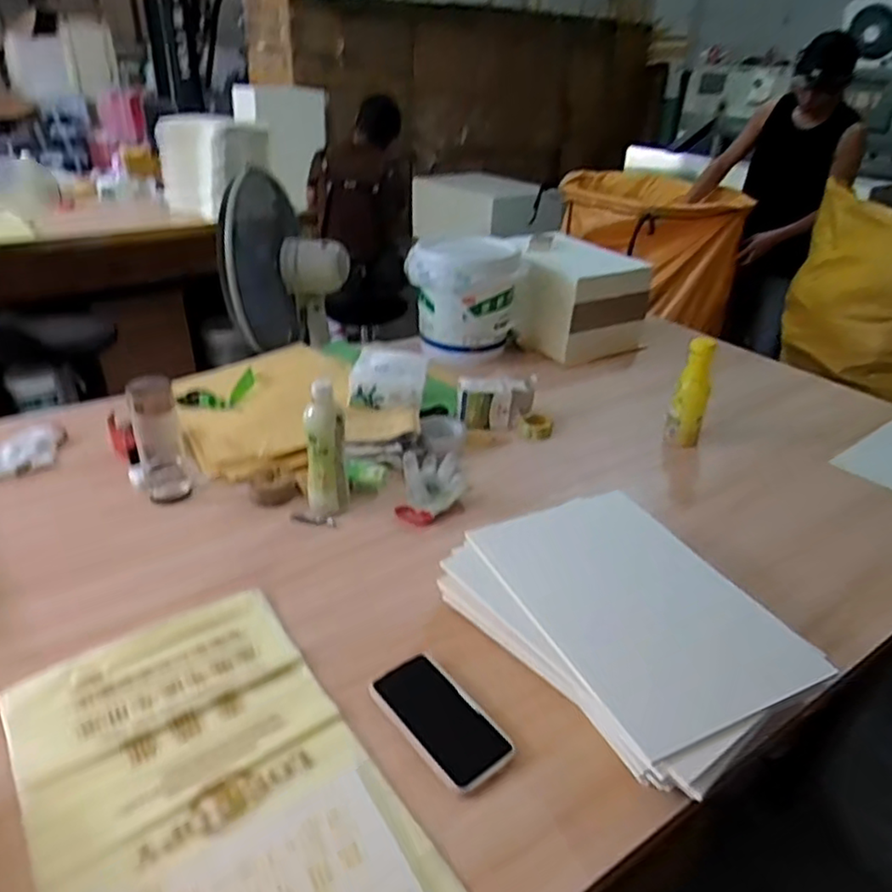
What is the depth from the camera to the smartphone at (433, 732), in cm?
69.6
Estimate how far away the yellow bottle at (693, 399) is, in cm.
123.3
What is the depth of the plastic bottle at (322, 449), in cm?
98.6
